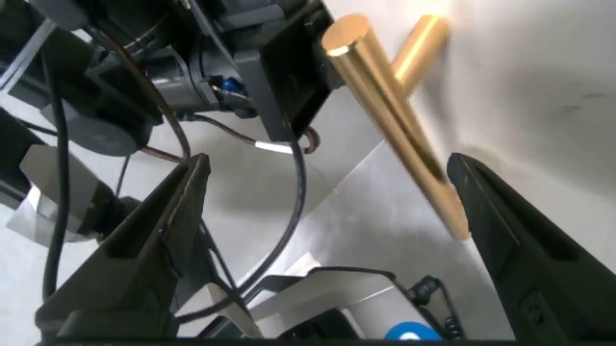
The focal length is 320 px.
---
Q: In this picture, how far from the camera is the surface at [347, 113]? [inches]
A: Looks like 29.9 in.
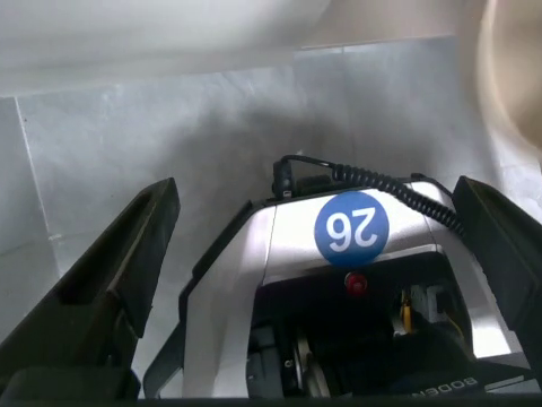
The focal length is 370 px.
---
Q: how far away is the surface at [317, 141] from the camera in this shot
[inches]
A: I'd estimate 25.5 in.
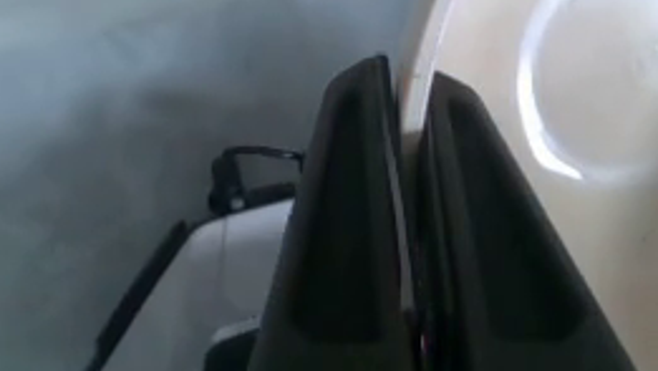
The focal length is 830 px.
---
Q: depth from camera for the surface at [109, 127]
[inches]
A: Looks like 32.8 in.
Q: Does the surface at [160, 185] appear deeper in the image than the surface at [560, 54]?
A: Yes.
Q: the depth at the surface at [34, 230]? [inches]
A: It's about 32.0 in away.
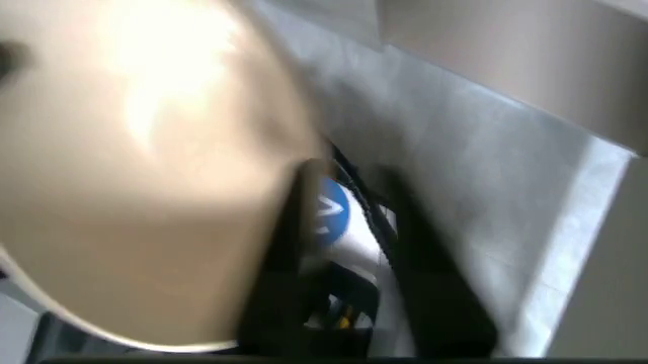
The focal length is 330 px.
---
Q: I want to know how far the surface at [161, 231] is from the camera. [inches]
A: 6.2 in.
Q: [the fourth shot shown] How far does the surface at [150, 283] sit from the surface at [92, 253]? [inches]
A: Just about 1.1 in.
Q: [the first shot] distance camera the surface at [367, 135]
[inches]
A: It's roughly 32.9 in from the lens.
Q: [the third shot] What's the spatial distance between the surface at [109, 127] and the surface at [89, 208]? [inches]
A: About 3.3 in apart.
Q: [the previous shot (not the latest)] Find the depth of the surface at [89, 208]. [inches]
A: 32.7 in.
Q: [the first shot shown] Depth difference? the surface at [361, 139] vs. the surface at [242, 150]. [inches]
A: Roughly 5.6 in farther from the camera.
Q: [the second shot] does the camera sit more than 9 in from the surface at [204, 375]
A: Yes.
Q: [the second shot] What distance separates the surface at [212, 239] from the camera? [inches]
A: It's about 25.9 in away.
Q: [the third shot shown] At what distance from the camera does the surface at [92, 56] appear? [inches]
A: About 32.3 in.
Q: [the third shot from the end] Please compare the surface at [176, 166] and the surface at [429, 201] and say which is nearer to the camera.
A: The surface at [429, 201] sits closer.
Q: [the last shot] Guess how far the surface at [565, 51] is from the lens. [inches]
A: It's roughly 15.7 in from the lens.
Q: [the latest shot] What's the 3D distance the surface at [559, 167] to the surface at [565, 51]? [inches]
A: The distance is about 8.8 in.
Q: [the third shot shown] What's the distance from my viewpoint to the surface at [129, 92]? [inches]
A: About 32.9 in.
